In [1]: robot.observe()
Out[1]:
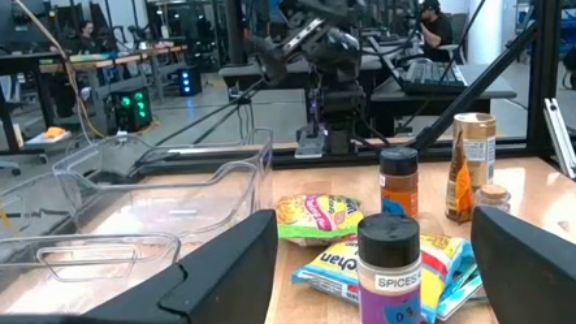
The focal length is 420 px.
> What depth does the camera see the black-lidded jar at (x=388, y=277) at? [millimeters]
289 millimetres
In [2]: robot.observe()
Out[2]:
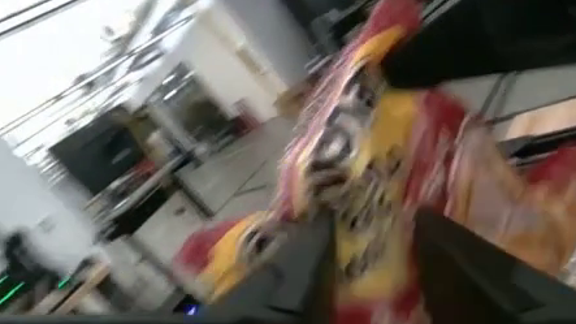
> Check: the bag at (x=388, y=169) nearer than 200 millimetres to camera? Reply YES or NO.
YES
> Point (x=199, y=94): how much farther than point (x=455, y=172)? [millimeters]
5320 millimetres
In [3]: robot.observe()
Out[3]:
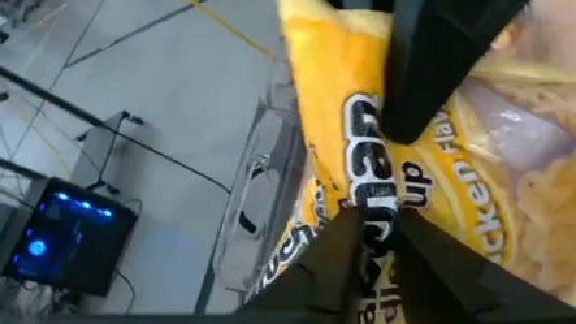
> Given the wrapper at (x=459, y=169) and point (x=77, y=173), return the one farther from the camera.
point (x=77, y=173)
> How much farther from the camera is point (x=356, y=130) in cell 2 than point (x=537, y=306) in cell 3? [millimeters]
62 millimetres
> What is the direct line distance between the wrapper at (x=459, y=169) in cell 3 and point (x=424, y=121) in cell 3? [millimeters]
18 millimetres
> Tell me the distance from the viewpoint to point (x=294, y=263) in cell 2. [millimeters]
75 millimetres
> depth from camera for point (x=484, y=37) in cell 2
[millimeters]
128 millimetres
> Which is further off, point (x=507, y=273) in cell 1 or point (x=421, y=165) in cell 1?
point (x=421, y=165) in cell 1
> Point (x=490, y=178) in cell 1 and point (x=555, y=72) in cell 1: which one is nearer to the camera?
point (x=490, y=178) in cell 1
